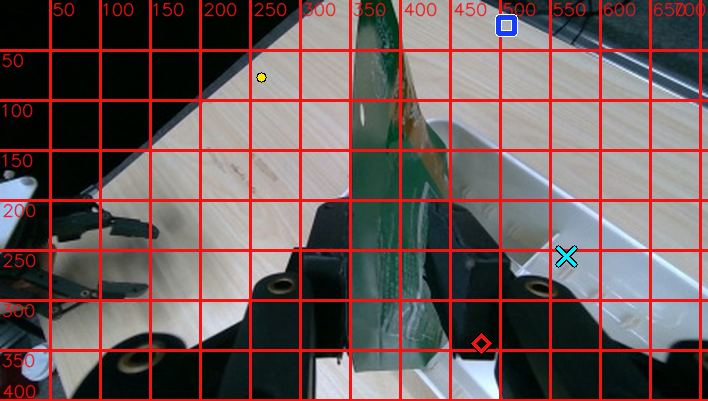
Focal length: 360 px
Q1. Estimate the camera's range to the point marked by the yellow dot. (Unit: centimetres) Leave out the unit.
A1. 44.5

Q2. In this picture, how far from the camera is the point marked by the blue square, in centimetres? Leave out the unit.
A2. 38.8

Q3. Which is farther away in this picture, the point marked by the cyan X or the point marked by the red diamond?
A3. point marked by the cyan X

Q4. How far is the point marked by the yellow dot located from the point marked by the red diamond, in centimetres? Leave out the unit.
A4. 43.5

